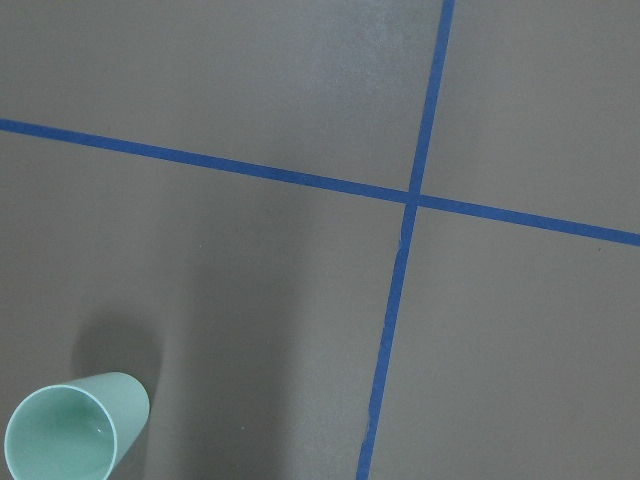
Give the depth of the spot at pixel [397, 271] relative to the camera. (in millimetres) 391mm
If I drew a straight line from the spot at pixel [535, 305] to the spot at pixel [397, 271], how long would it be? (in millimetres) 119mm
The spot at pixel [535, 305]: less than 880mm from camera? Yes
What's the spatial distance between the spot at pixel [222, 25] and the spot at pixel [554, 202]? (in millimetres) 323mm
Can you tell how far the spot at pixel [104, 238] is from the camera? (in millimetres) 394mm
